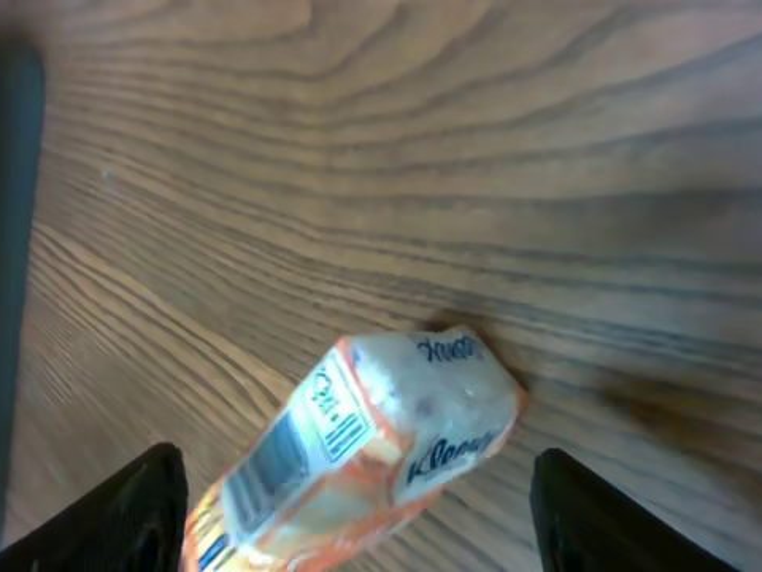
- fingertip-to-orange-and-white tissue pack displacement (cm; positive means right and down and forward): 0.6, -1.4, 0.2
- gap fingertips the barcode at 272,471 (cm): 2.0
